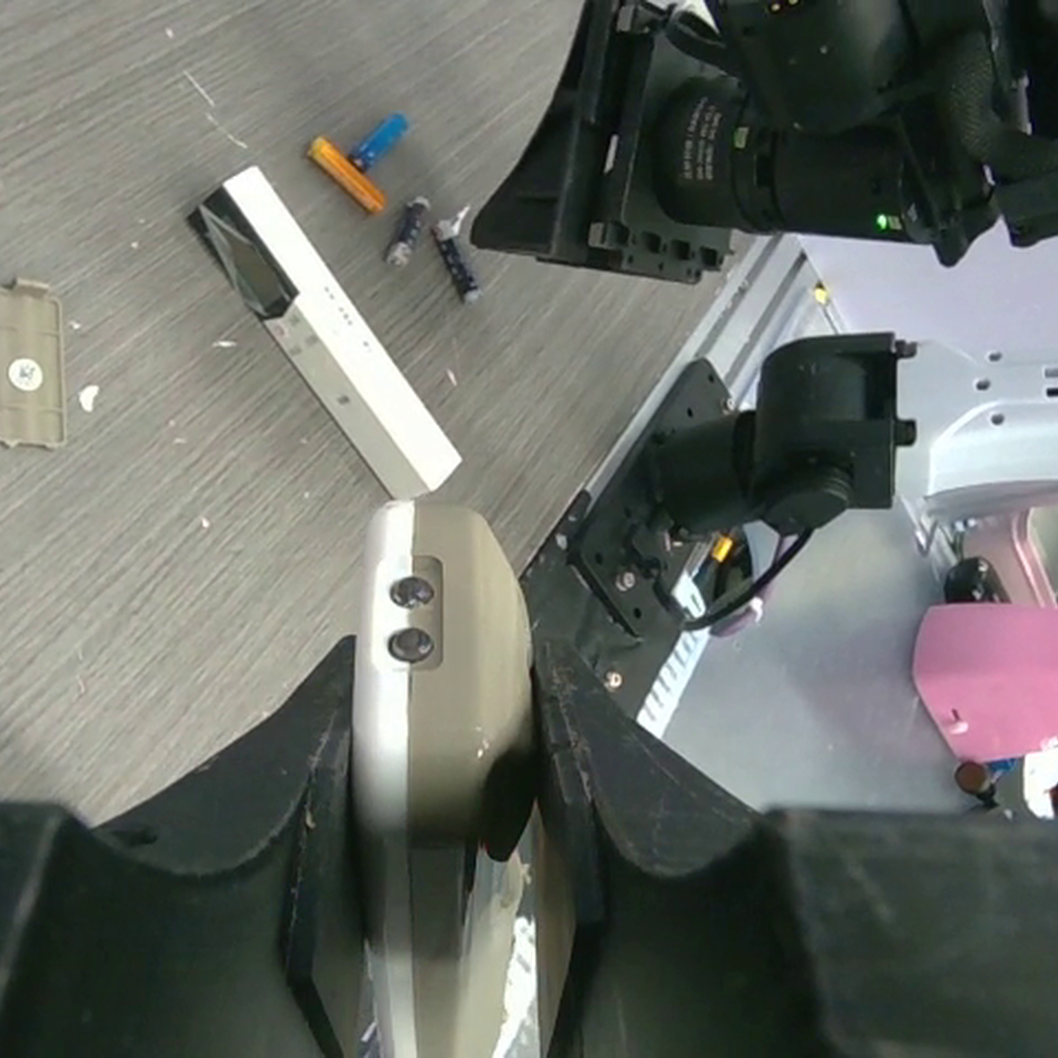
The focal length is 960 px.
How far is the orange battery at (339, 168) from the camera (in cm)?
42.6
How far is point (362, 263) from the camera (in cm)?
45.1
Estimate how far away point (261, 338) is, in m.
0.406
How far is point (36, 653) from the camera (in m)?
0.321
